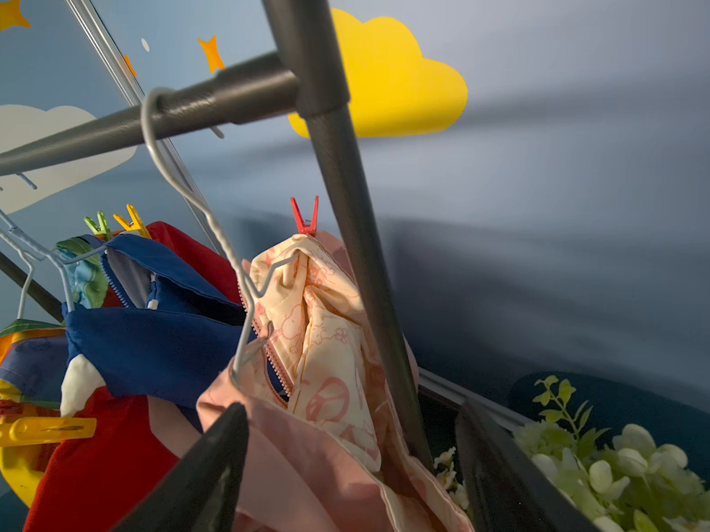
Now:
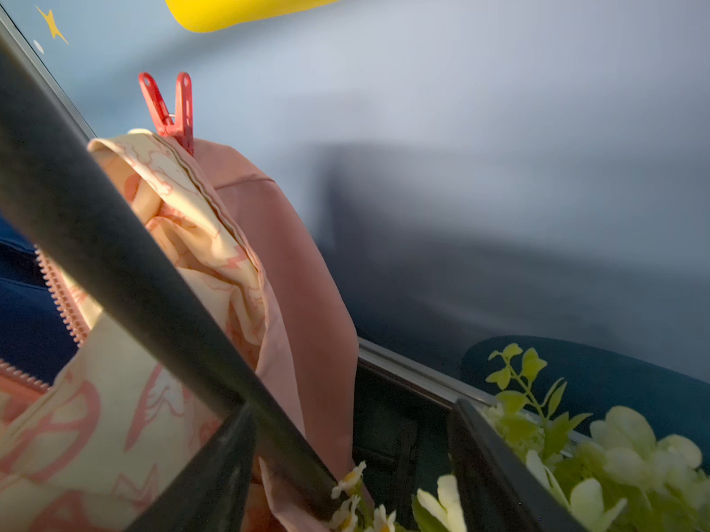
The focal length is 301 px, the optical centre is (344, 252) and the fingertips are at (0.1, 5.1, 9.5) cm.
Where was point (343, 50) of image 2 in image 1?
[419, 164]
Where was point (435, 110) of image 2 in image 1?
[487, 205]
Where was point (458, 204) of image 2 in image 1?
[504, 266]
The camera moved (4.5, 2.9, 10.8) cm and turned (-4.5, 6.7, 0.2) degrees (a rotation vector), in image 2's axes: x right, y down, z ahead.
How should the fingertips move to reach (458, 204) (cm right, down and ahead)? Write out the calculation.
Same point in image 1: (504, 266)
Lens distortion: small, but non-square pixels can throw off triangulation
Estimated depth: about 27.7 cm
Right of the camera: about 10.4 cm
Down from the camera: about -4.1 cm
From the fingertips = (right, down, depth) - fingertips = (10.4, -4.1, 27.7) - (0.1, 5.1, 9.5) = (10.3, -9.2, 18.2) cm
Between the fingers? no
